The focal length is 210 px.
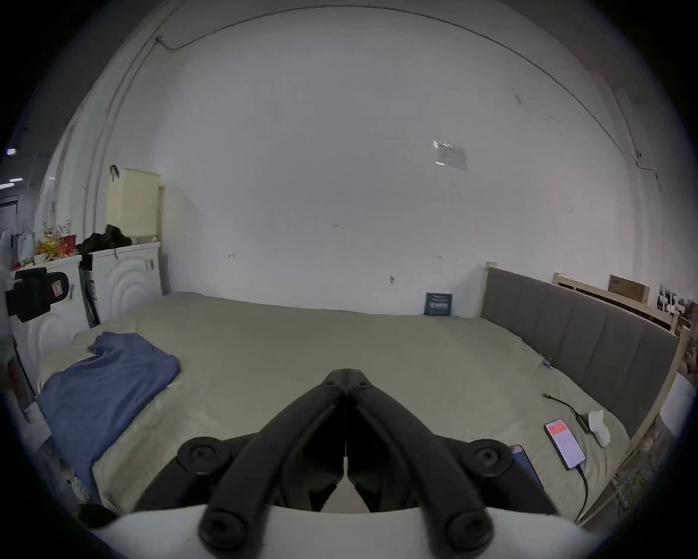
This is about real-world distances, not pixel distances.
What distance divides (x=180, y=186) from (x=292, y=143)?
34.71 inches

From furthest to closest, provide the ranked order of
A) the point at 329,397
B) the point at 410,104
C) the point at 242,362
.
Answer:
1. the point at 410,104
2. the point at 242,362
3. the point at 329,397

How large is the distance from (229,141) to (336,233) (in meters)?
0.96

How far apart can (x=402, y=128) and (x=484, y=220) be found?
0.75 m

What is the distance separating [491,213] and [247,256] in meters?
1.53

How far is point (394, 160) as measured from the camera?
102.4 centimetres

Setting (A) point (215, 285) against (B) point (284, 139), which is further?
(A) point (215, 285)

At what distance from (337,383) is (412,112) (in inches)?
56.33

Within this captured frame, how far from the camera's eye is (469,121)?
37.12 inches

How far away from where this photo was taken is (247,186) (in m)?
1.05

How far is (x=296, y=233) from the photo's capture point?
110.9 cm

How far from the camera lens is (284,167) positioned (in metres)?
1.03

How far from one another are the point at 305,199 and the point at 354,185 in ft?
0.91

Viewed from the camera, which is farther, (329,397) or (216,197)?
(216,197)

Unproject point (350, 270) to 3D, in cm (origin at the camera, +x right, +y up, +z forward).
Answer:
(1.0, 5.3, 114.3)

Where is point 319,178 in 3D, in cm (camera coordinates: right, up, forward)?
(-16.3, 56.4, 104.8)

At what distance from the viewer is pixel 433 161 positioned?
1.02 meters

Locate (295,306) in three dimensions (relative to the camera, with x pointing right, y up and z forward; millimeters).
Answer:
(-317, -155, 1189)

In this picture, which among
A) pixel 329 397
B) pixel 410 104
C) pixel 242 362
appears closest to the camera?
pixel 329 397

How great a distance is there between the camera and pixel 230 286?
117.2cm

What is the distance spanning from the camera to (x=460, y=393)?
1.535 feet

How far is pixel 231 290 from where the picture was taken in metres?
1.18

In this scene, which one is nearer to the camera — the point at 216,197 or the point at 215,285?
the point at 216,197
